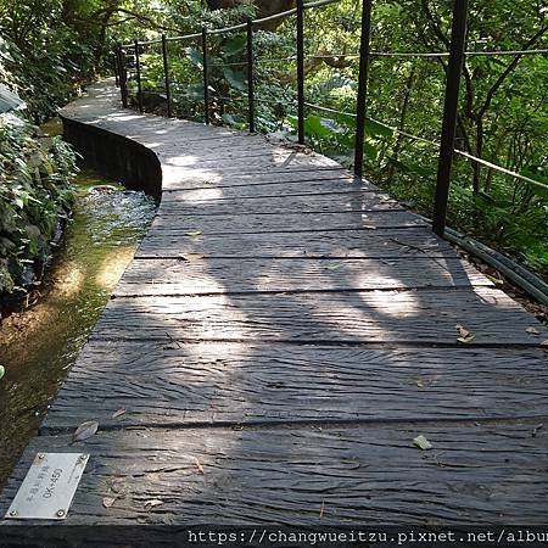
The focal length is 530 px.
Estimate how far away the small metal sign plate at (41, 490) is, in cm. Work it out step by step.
Endpoints: (4, 517), (89, 454)
Physical span ≈ 19.1 cm
Apparent span = √((89 - 4)² + (517 - 454)²) = 106 px
Depth = focal length · physical span / apparent span = 530 · 19.1 / 106 = 95.5 cm
